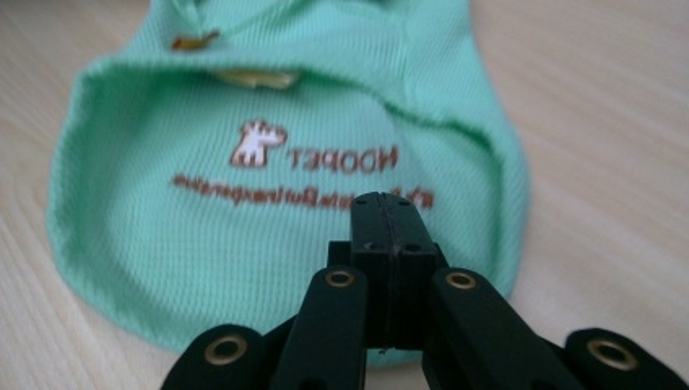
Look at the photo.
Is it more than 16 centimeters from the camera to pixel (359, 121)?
no

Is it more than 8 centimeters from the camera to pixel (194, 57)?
yes

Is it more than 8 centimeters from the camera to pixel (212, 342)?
no

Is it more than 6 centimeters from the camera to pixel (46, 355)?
yes

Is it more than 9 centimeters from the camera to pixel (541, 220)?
yes

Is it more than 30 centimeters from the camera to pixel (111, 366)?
no

